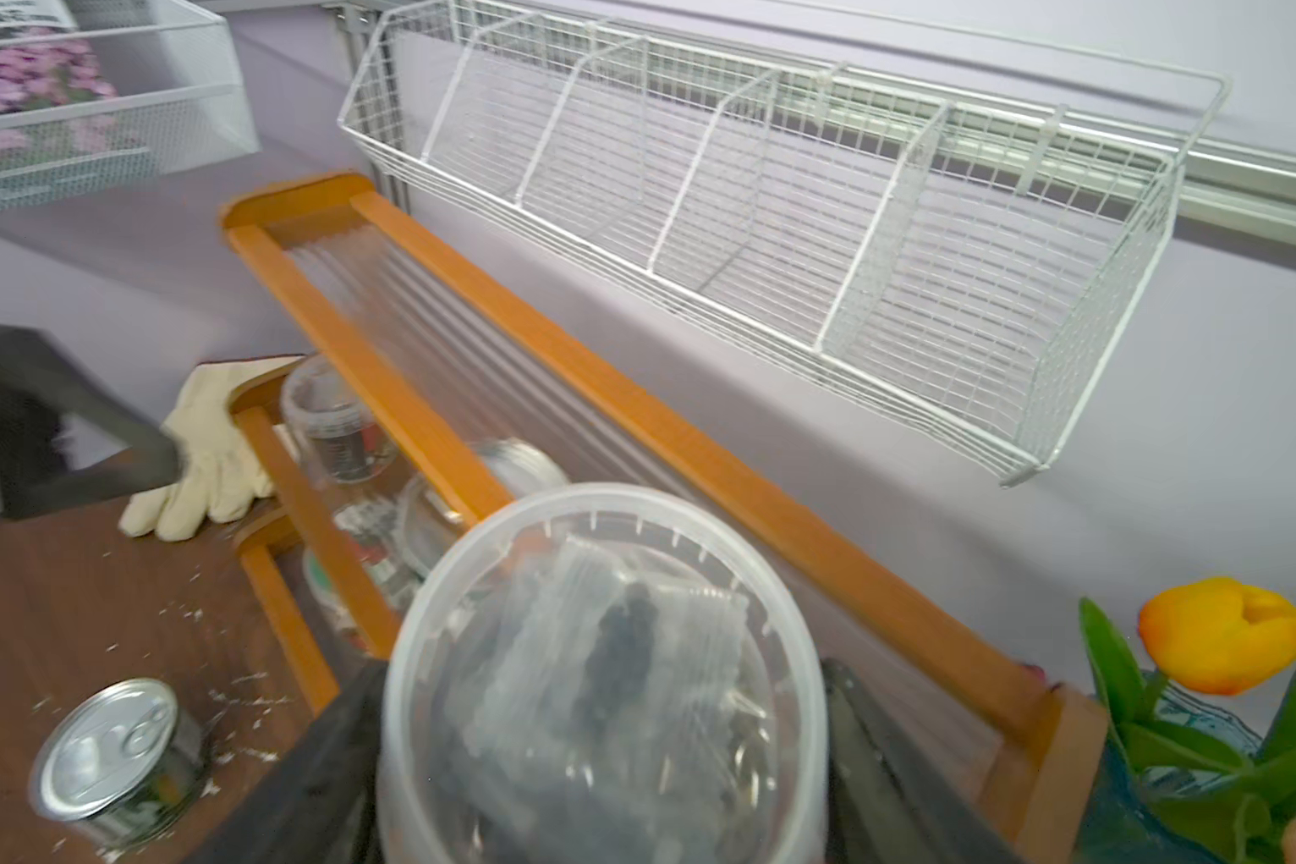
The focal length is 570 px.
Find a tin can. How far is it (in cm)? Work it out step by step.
Pixel: (121, 763)
Edge pixels: (72, 713), (168, 826)
Size in the image = sqrt((168 - 72)**2 + (826 - 713)**2) = 148 px
True size ~ 9.4 cm
Distance = focal length * true size / size in the image = 570 * 9.4 / 148 = 36.2 cm
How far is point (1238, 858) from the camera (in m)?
0.22
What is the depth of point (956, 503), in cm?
47.0
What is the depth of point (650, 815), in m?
0.07
